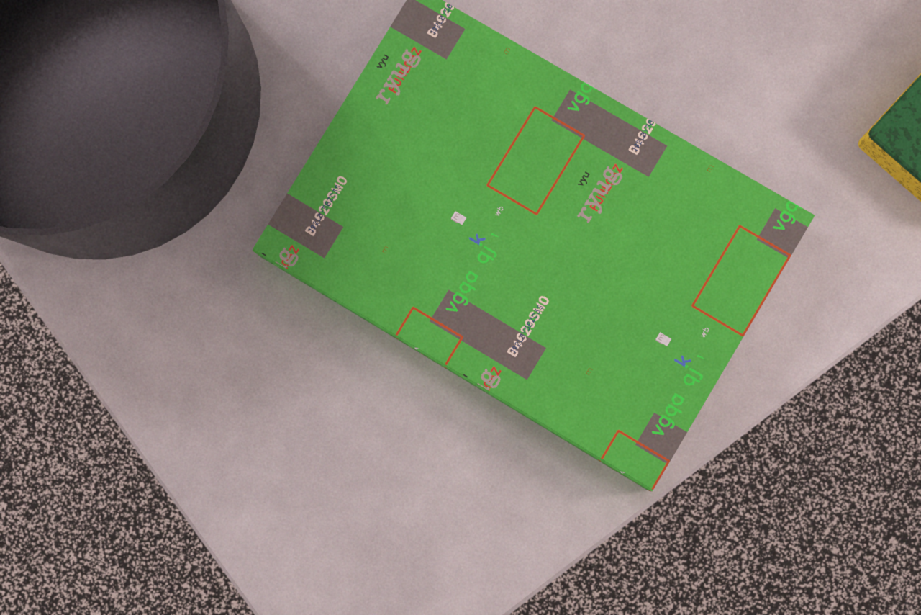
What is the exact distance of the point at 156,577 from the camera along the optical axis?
1.444 meters

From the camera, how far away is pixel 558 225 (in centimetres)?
69.3

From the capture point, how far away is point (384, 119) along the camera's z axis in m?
0.702

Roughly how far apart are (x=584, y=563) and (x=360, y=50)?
814 millimetres

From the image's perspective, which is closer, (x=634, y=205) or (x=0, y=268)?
(x=634, y=205)

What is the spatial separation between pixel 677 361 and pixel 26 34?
36.5 centimetres

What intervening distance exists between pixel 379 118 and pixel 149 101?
0.395 ft

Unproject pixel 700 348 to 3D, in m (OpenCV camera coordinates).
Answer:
(0.113, 0.019, 0.684)

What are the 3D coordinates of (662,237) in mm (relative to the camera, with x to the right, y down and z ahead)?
(96, -33, 691)

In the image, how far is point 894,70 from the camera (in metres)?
0.719

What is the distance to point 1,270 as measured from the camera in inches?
58.36

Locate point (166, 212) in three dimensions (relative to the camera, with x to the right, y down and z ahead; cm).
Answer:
(-13.6, -4.4, 67.1)

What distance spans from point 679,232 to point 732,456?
0.783m

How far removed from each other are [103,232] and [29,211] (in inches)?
3.63

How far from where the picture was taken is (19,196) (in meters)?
0.726

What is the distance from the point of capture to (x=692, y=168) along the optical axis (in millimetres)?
694

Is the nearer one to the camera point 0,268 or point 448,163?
point 448,163

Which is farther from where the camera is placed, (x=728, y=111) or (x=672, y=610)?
(x=672, y=610)

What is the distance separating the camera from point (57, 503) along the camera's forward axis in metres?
1.455

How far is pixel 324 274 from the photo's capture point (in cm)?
69.5

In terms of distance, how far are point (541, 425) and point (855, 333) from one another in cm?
16.0
